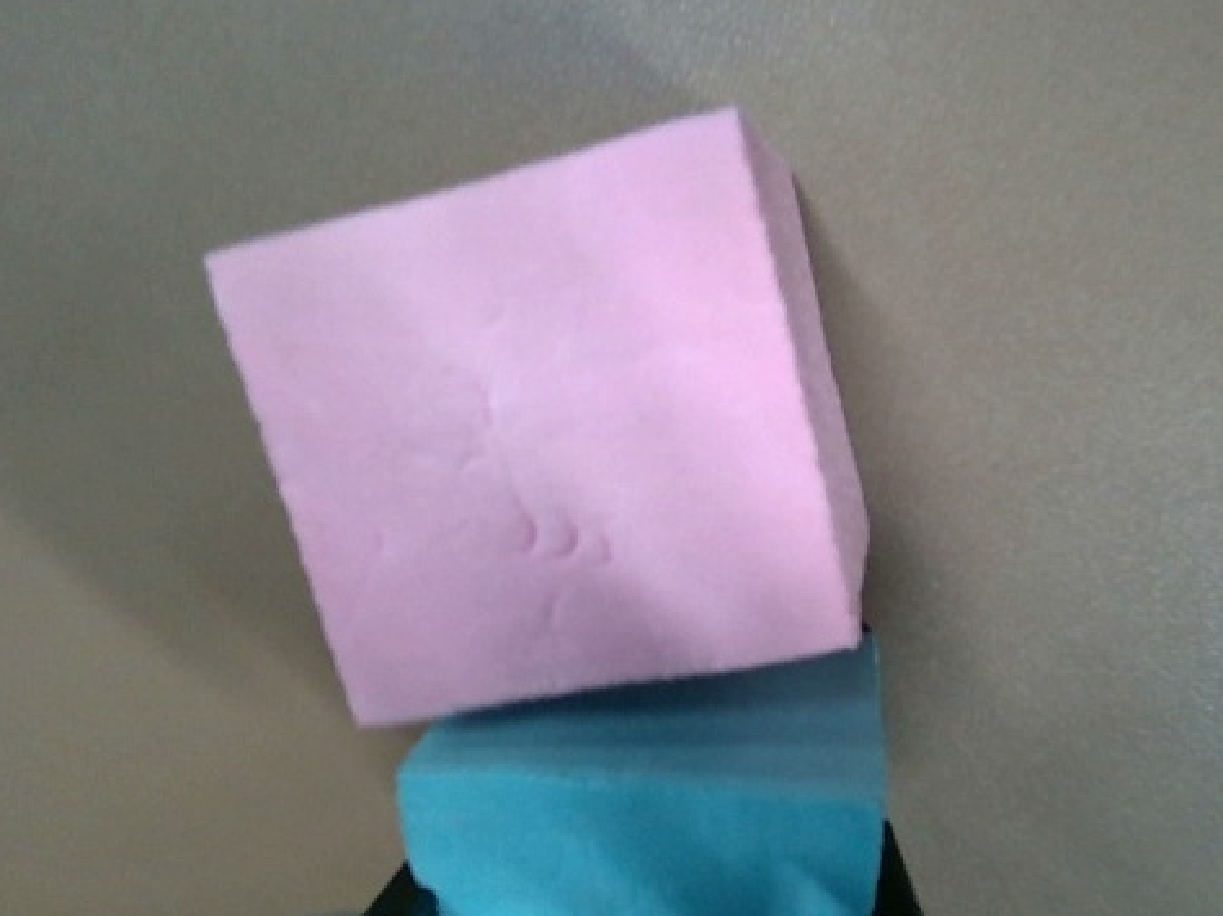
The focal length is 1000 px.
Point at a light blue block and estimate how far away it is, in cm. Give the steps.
Pixel: (646, 857)
Opposite edges: (443, 909), (875, 879)
Span in the image = √((875 - 443)² + (909 - 879)²) = 433 px
Real span ≈ 5.5 cm
Depth = focal length · real span / span in the image = 1000 · 5.5 / 433 = 12.7 cm
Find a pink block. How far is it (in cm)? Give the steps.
Pixel: (543, 390)
Opposite edges: (490, 180), (601, 683)
Span in the image = √((601 - 490)² + (683 - 180)²) = 515 px
Real span ≈ 5.7 cm
Depth = focal length · real span / span in the image = 1000 · 5.7 / 515 = 11.1 cm
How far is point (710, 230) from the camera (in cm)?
10.2
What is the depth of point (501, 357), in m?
0.109
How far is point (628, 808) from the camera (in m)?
0.121
